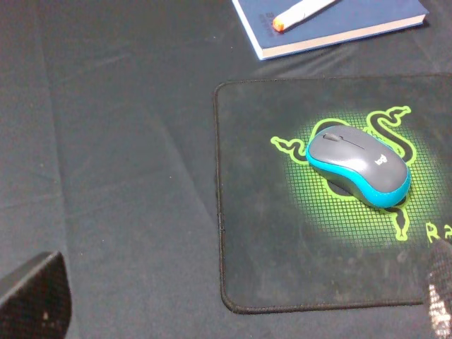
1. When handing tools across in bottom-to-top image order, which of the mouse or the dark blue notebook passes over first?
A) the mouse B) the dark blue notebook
A)
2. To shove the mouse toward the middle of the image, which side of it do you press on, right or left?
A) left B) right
B)
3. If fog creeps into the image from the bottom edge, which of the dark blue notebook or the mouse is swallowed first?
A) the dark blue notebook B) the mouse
B)
